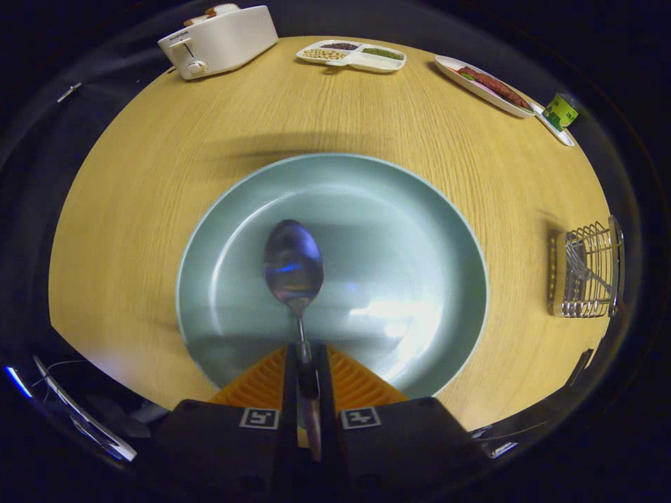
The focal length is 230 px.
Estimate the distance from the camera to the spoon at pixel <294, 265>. 13.8 cm.
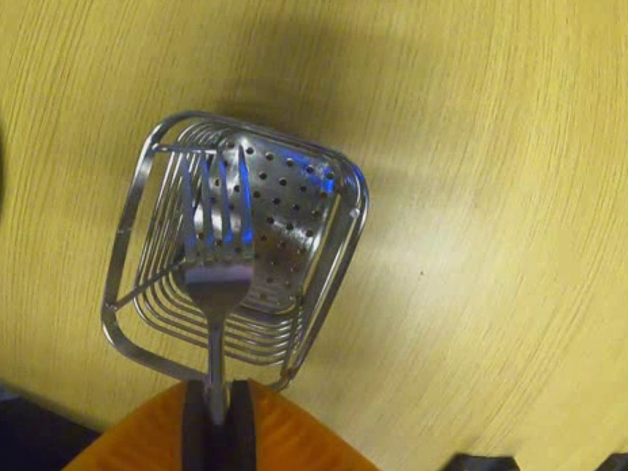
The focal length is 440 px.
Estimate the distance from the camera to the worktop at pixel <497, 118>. 22.3 cm.
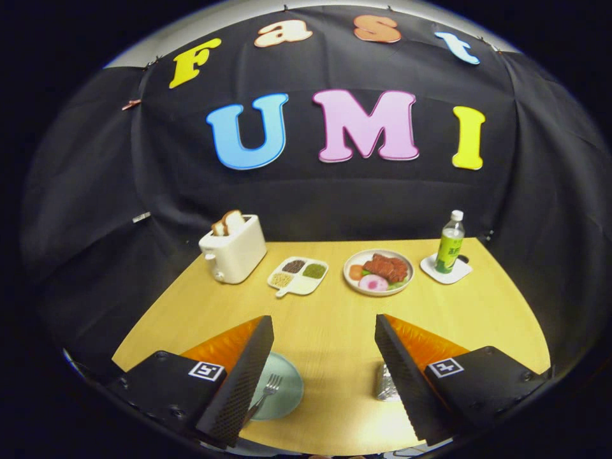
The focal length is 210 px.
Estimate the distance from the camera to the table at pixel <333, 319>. 44.0 cm.
